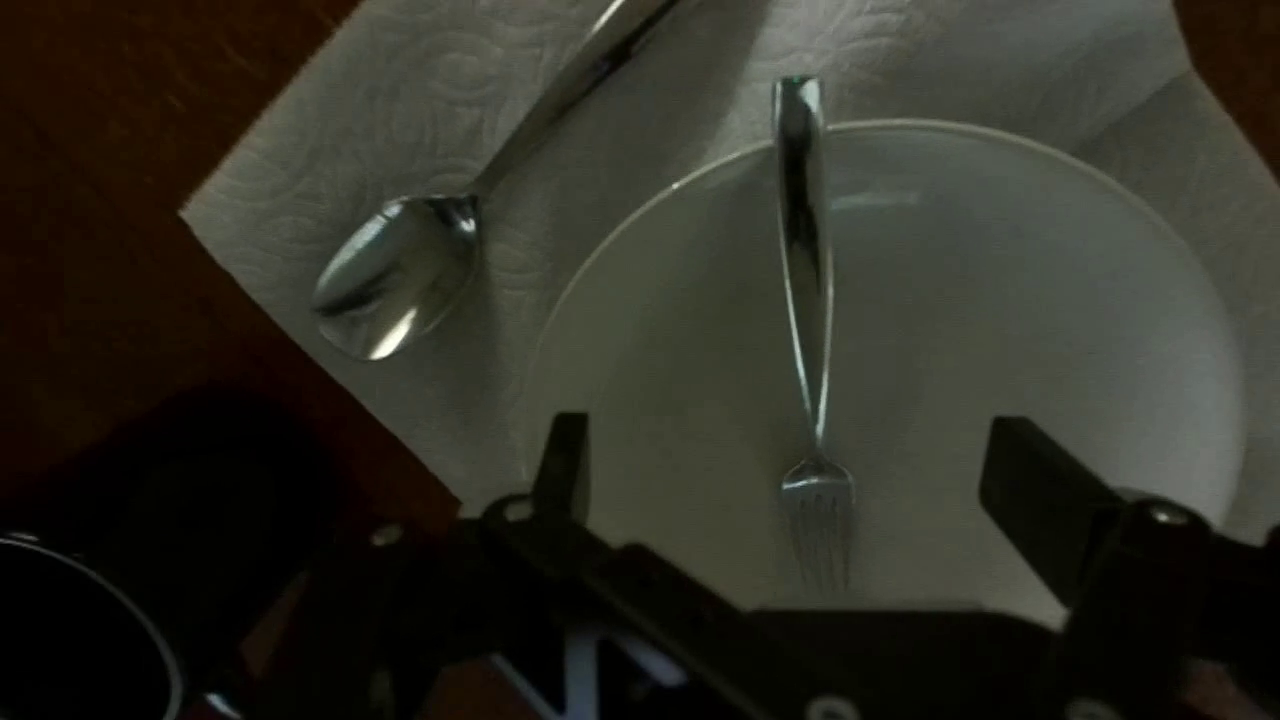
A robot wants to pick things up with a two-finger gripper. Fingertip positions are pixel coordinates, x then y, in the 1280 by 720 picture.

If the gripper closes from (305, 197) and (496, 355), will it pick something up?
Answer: Yes

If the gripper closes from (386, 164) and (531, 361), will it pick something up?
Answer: No

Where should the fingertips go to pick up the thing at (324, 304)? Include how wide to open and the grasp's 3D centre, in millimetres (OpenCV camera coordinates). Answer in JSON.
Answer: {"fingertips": [[339, 186], [448, 367]], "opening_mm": 68, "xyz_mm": [-83, -27, 244]}

